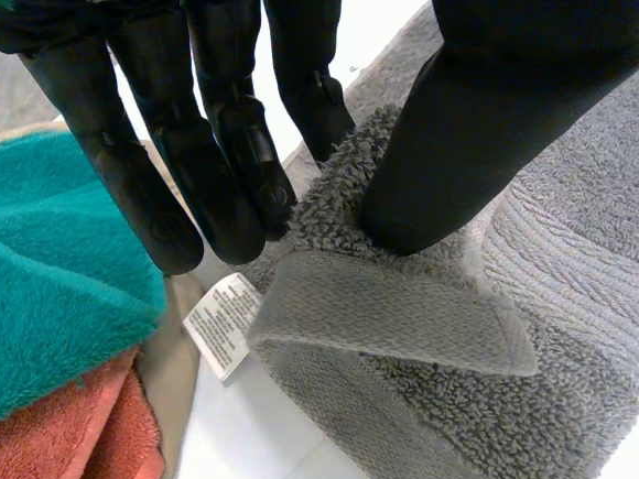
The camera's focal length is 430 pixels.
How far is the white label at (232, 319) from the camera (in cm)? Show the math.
True size ≈ 4.3 cm
Edge pixels: (200, 352), (259, 293)
Apparent size = sqrt((259 - 200)^2 + (352 - 293)^2) = 83 px
Depth = focal length * true size / apparent size = 430 * 4.3 / 83 = 22.3 cm
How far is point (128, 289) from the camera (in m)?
0.220
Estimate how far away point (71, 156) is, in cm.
28.4
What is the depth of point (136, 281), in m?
0.225
